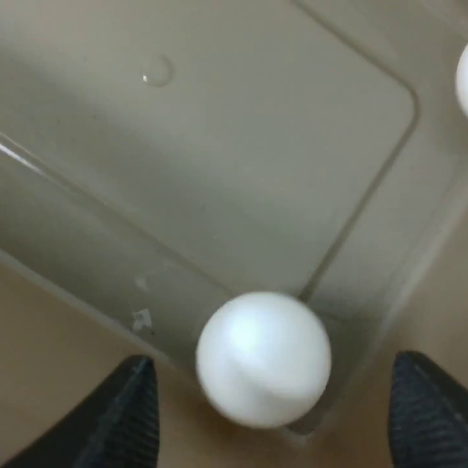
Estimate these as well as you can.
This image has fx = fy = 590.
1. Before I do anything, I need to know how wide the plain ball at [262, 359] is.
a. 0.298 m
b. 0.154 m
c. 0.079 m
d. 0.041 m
d. 0.041 m
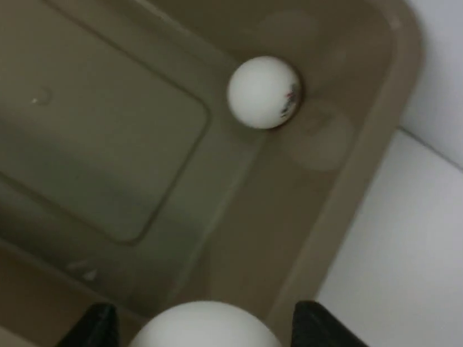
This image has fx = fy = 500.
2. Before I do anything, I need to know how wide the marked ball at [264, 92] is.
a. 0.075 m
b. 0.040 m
b. 0.040 m
